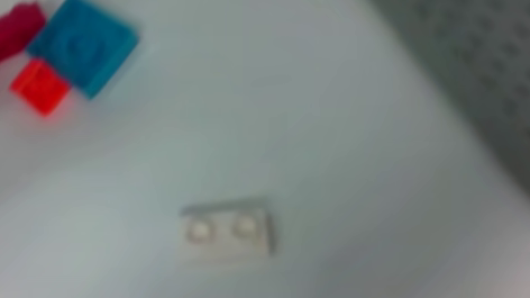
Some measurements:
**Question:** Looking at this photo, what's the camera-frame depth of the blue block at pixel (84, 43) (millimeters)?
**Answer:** 265

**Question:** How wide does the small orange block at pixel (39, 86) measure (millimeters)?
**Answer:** 19

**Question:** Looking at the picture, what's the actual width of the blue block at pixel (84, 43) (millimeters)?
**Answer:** 33

